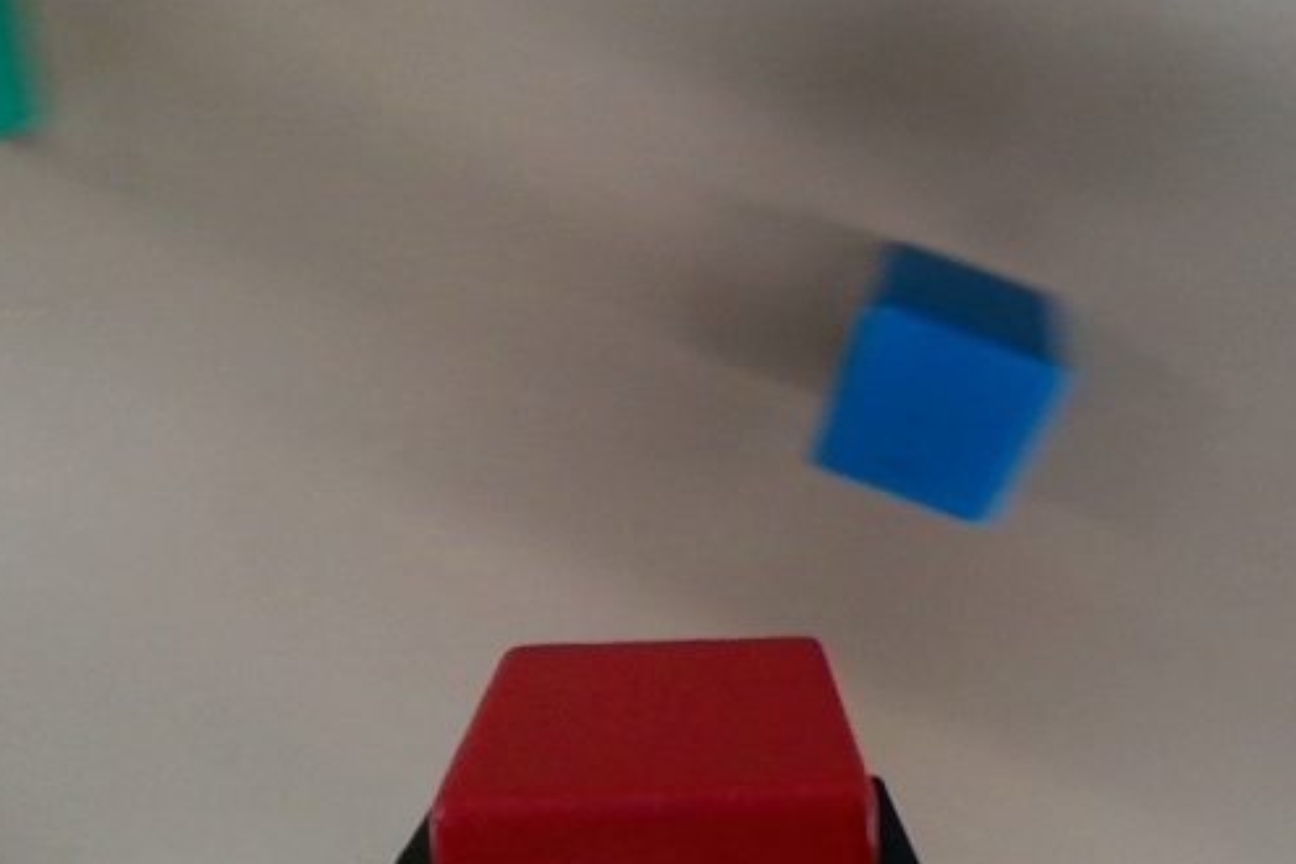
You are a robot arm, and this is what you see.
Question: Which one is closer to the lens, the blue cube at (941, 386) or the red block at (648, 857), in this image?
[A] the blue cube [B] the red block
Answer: [B]

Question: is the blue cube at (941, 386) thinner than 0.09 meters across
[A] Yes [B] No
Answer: [A]

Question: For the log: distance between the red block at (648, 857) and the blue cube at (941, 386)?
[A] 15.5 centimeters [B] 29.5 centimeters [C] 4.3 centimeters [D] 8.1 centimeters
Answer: [A]

